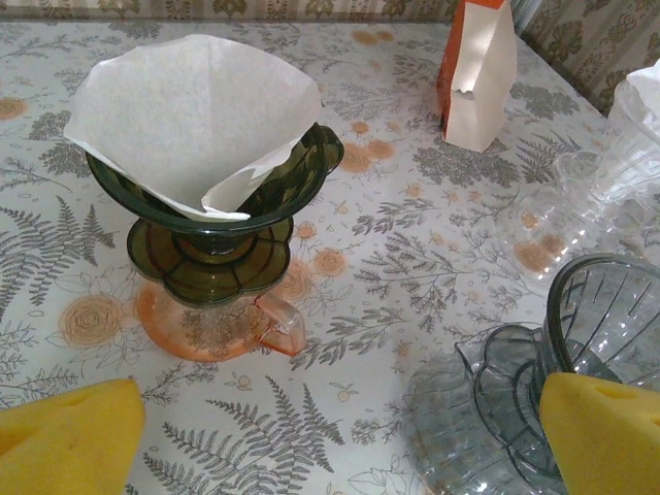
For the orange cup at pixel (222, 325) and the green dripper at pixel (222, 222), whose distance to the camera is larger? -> orange cup
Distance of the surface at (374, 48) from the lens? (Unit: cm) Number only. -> 59.1
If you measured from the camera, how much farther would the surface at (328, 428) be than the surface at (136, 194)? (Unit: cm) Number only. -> 10.2
